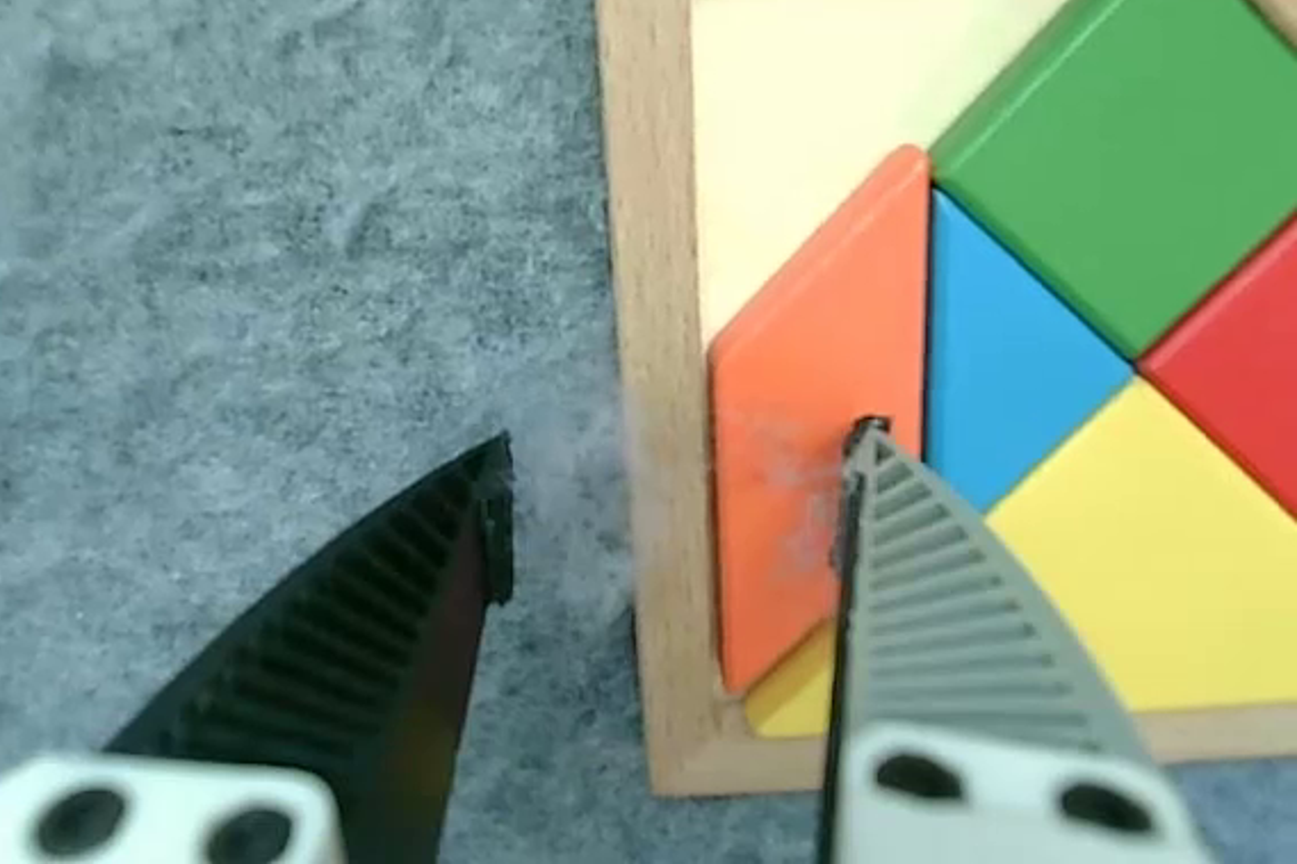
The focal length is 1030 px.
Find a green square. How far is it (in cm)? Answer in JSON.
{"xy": [1127, 156], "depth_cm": 11.5}
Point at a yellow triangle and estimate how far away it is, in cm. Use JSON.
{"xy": [1163, 555], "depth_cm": 13.0}
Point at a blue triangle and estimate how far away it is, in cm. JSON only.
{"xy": [1020, 372], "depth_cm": 12.3}
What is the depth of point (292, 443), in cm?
13.5
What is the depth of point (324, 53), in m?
0.12
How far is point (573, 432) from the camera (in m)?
0.14
